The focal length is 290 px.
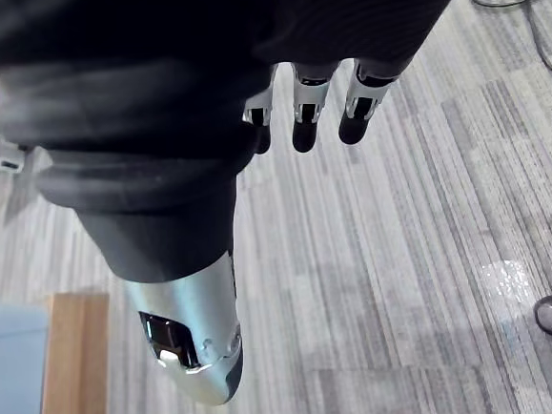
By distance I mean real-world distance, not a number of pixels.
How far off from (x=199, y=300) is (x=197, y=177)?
33 mm

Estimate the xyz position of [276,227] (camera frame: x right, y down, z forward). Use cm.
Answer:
(0.1, 5.5, 77.3)

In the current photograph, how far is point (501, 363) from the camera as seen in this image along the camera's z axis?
0.478 meters

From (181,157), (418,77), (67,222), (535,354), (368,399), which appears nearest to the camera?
(181,157)

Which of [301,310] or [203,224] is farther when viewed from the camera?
[301,310]

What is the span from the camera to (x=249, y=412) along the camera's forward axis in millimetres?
699

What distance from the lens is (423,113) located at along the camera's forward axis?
633 millimetres

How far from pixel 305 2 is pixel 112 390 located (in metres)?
1.335

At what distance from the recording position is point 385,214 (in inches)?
24.65

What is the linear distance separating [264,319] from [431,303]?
38.3 cm

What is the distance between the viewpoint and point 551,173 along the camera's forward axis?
1.666 ft

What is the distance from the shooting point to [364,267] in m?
0.623

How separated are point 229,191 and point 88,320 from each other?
128.8 cm

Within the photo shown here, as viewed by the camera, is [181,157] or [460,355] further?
[460,355]

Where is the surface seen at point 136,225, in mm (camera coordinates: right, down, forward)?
(-29, 4, 60)

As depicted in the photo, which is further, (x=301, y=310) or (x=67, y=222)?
(x=67, y=222)

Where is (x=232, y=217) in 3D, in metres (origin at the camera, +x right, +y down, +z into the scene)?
(-0.012, 0.003, 0.077)

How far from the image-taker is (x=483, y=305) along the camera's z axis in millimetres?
508

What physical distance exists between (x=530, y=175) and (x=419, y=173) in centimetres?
17.2

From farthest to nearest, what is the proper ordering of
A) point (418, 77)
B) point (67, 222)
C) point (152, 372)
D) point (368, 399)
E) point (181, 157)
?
point (67, 222), point (152, 372), point (418, 77), point (368, 399), point (181, 157)

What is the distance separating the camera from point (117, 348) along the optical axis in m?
1.046

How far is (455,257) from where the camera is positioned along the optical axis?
21.48 inches

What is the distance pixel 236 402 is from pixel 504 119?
33.94 inches
